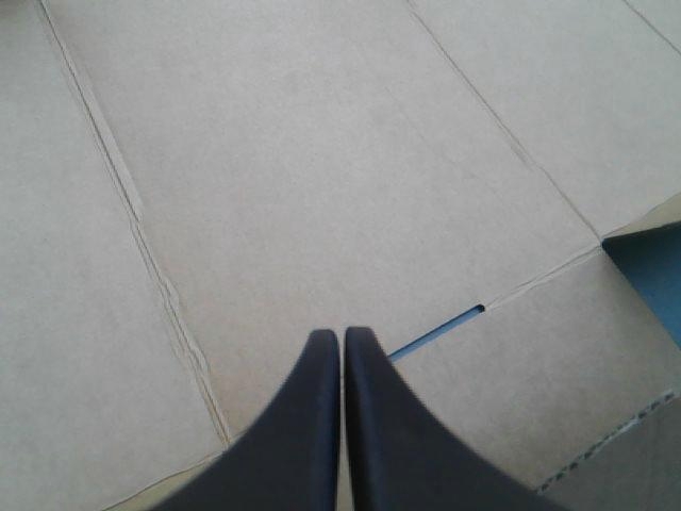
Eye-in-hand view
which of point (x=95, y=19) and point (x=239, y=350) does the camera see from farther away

point (x=95, y=19)

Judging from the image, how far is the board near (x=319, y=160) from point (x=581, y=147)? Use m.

0.127

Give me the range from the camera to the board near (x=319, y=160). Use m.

0.258

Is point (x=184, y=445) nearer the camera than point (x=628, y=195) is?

Yes.

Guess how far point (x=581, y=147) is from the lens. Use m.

0.258

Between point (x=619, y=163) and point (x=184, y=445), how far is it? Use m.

0.232

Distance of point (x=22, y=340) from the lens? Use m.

0.226

